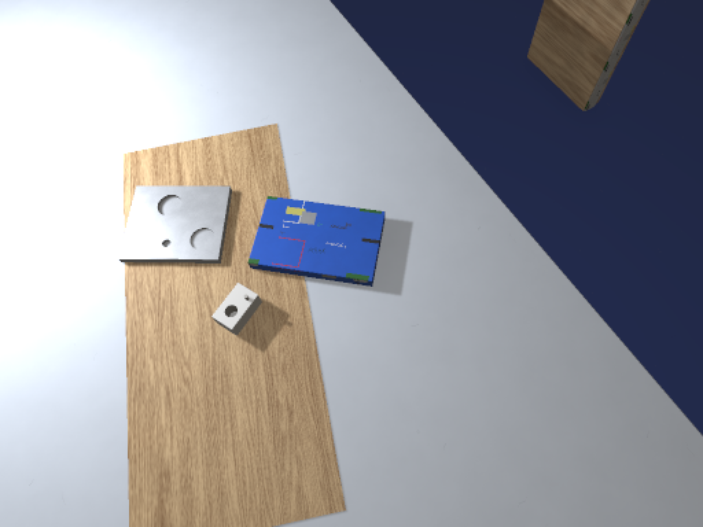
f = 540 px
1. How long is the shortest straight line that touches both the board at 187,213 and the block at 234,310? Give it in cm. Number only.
6.0
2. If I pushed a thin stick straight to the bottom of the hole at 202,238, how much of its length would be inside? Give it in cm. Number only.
0.4
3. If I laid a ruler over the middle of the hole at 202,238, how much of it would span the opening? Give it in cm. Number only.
3.9
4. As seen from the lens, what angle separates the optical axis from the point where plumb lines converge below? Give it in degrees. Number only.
26
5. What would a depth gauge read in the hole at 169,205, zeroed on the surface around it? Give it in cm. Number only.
0.6
